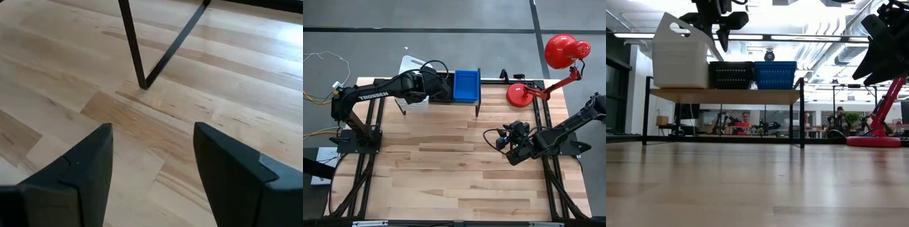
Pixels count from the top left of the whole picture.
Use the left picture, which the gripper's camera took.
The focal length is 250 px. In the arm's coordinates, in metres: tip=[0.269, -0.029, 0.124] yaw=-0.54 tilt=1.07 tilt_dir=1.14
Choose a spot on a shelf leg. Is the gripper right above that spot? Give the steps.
Shelf leg: pixel (131, 23)
Where the gripper would land: (178, 216)
Error right in the picture: about -0.020 m
Error up in the picture: about 0.143 m
Picture right, in the arm's axes = (cos(yaw), sin(yaw)) = (cos(-0.54), sin(-0.54)) = (0.858, -0.514)
Picture up, in the arm's axes = (-sin(yaw), cos(yaw)) = (0.514, 0.858)
Move = error right * picture right + error up * picture up = -0.020 * (0.858, -0.514) + 0.143 * (0.514, 0.858) = (0.056, 0.133) m
New position = tip + move = (0.269, -0.029) + (0.056, 0.133) = (0.325, 0.104) m
Length of the move = sqrt(0.056^2 + 0.133^2) = 0.144 m
Lined up (within 0.02 m)? 0.144 >= 0.02, so no
